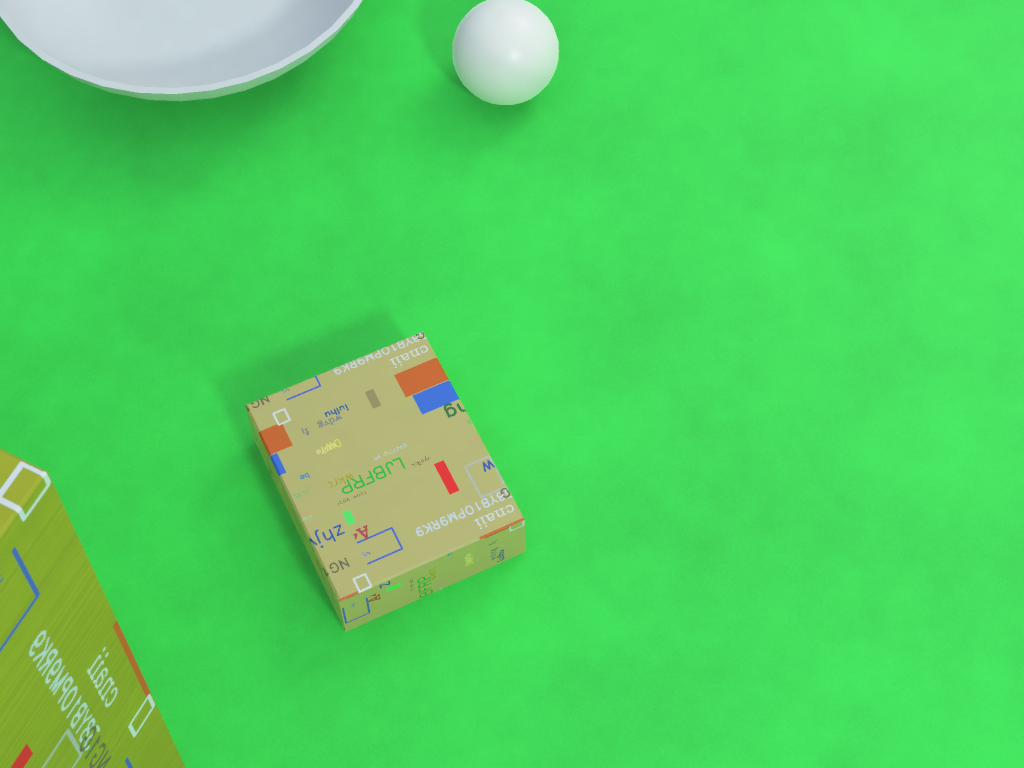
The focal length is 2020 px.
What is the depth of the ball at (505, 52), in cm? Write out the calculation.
Real size ≈ 4.2 cm
Opposite edges: (452, 52), (558, 52)
Apparent size = 558 − 452 = 106 px
Distance = focal length × real size / apparent size = 2020 × 4.2 / 106 = 80.0 cm
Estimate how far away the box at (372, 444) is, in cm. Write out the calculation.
Real size ≈ 8.9 cm
Opposite edges: (336, 367), (440, 588)
Apparent size = √((440 − 336)² + (588 − 367)²) = 244 px
Distance = focal length × real size / apparent size = 2020 × 8.9 / 244 = 73.7 cm
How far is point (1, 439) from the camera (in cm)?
74.9
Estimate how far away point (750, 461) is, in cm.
74.0
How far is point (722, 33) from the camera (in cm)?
83.9
